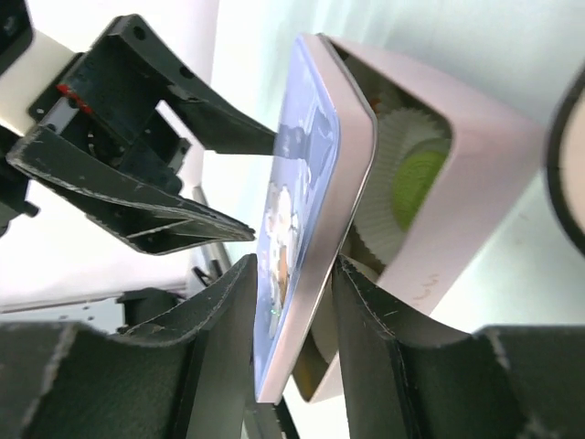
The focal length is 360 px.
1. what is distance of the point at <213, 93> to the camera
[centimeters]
22.9
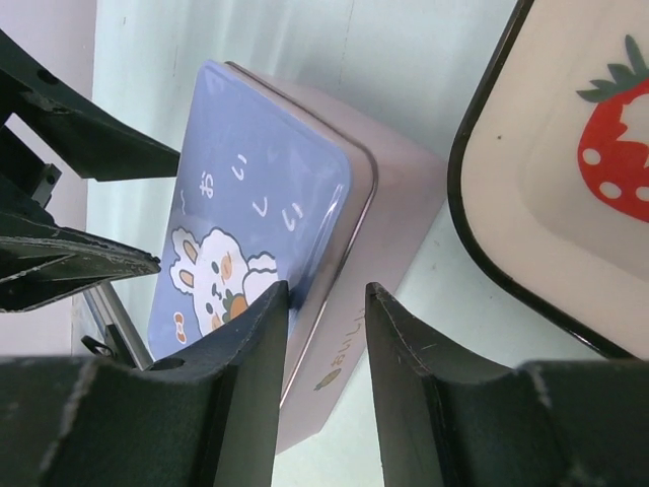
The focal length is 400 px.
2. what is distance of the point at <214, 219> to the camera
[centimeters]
18.4
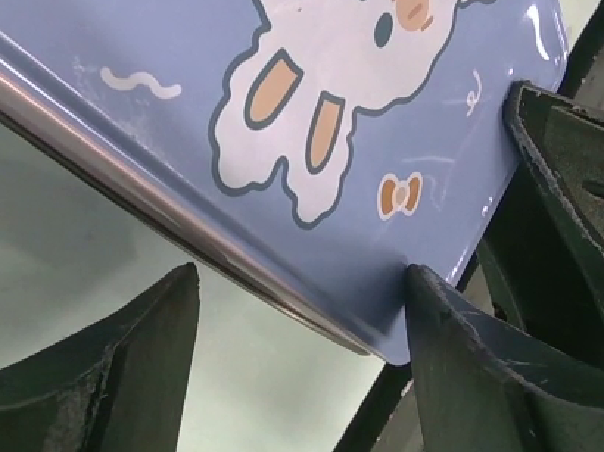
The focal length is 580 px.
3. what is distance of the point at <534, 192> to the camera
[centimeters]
17.6
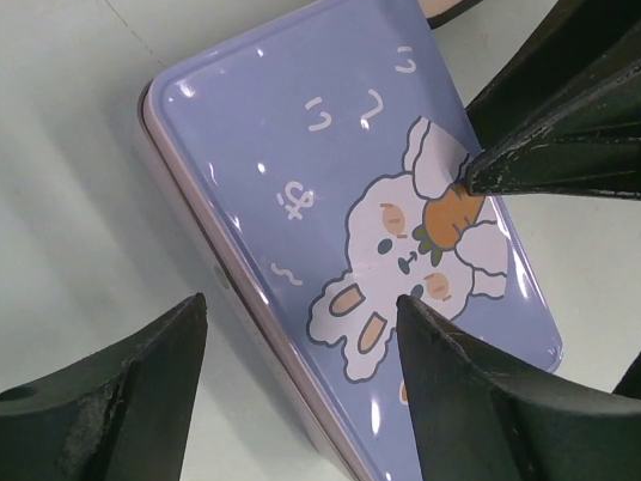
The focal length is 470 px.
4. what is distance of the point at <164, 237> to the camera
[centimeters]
19.2
